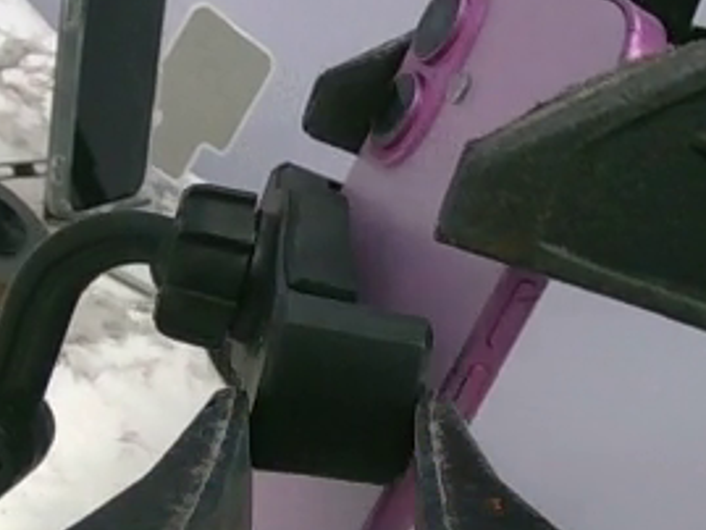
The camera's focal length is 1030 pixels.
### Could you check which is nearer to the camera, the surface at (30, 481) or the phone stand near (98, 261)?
the phone stand near (98, 261)

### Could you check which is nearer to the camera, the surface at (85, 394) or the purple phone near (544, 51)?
the purple phone near (544, 51)

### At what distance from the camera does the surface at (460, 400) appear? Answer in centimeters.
~15.1 centimeters

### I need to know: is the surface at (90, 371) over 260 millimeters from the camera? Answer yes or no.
yes

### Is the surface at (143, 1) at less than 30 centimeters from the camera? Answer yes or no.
no

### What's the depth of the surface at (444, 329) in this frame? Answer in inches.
~6.1 inches

